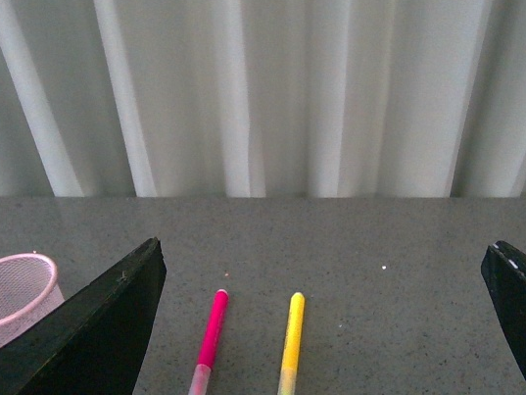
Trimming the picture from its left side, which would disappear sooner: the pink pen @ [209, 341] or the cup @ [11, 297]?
the cup
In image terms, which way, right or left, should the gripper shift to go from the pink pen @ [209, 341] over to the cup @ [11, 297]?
left
